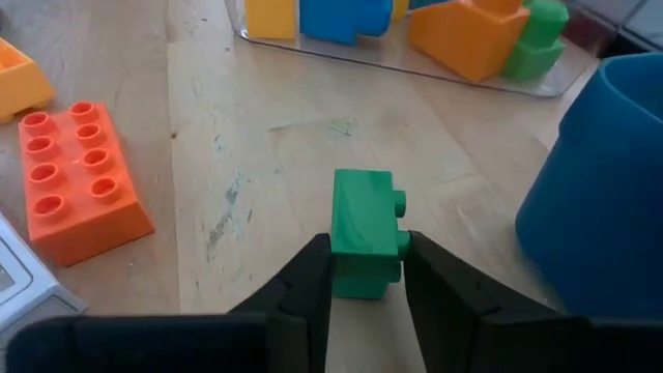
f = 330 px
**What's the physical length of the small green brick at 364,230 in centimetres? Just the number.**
4.5

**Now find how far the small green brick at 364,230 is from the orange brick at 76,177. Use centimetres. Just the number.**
10.6

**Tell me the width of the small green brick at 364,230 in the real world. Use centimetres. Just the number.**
2.3

